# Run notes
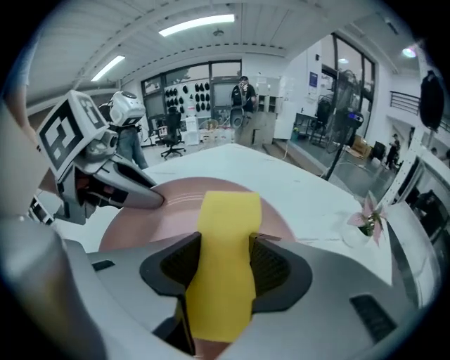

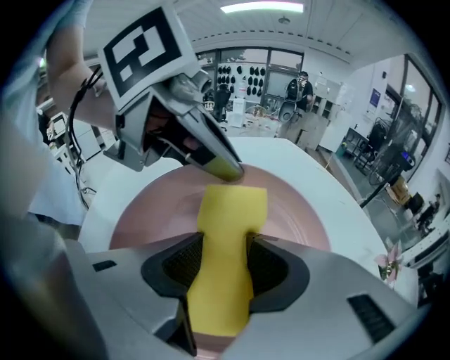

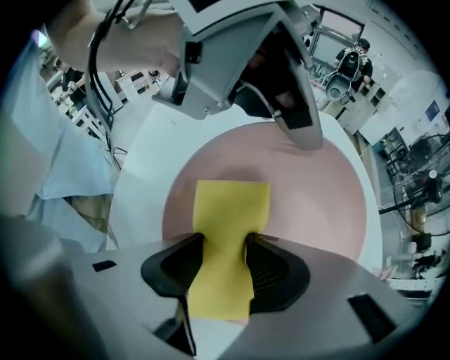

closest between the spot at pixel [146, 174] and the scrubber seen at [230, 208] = scrubber seen at [230, 208]
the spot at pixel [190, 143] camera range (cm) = 20.5
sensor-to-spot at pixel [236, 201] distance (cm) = 10.1
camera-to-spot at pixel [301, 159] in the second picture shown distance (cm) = 33.4
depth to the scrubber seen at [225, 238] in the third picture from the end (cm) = 10.1
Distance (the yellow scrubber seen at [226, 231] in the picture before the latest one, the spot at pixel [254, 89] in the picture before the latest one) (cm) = 384.5
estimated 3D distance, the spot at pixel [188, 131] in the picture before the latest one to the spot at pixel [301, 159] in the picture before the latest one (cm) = 40.0
